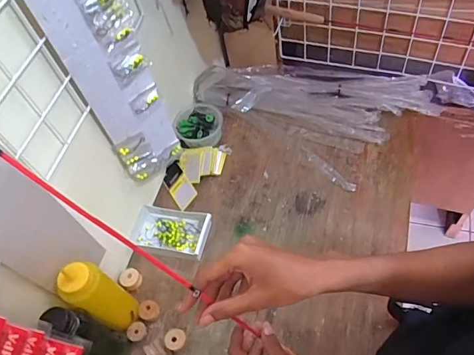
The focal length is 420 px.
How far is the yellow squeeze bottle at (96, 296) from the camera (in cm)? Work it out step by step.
Edge pixels: (61, 268), (130, 325)
Actual size: about 13.6 cm
Size in the image = sqrt((130 - 61)^2 + (325 - 268)^2) = 89 px
Distance from the camera = focal length * actual size / size in the image = 420 * 13.6 / 89 = 64.2 cm
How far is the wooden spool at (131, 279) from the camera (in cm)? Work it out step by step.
Edge pixels: (122, 271), (140, 286)
Actual size: about 4.2 cm
Size in the image = sqrt((140 - 122)^2 + (286 - 271)^2) = 23 px
Distance from the camera = focal length * actual size / size in the image = 420 * 4.2 / 23 = 76.7 cm
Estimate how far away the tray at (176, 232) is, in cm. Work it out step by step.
Edge pixels: (136, 222), (207, 237)
Actual size: about 13.7 cm
Size in the image = sqrt((207 - 136)^2 + (237 - 222)^2) = 73 px
Distance from the camera = focal length * actual size / size in the image = 420 * 13.7 / 73 = 78.8 cm
